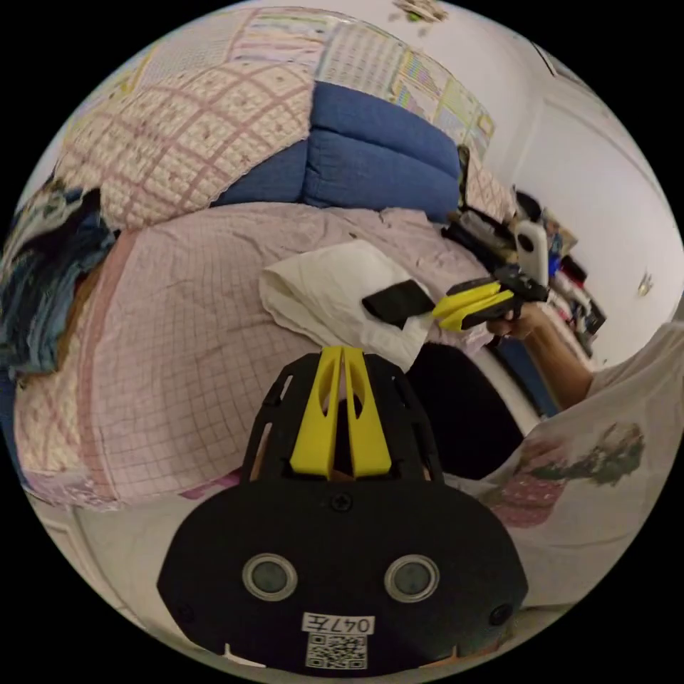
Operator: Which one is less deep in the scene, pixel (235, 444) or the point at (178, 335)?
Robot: Pixel (235, 444)
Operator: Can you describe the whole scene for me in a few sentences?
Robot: The round, wide-angle view shows a home interior with a pink checked cover spread out in front of blue cushions and a quilted throw. A person in a light top with a printed design holds a yellow and black gripper near a white cloth and a dark item, and another gripper of the same colours is in the foreground. Denim-like clothing is piled on the left, and assorted items are cluttered on the right by a white wall.
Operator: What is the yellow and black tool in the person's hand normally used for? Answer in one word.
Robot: Gripping
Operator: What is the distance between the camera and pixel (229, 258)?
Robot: 517 mm
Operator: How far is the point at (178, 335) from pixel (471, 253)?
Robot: 1578 mm
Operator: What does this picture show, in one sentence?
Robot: A fisheye view shows a black and yellow gripper in front of a surface covered in pink checked fabric, while a person holds a similar gripper by a white cloth and a dark item.
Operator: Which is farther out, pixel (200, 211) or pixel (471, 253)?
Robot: Pixel (471, 253)
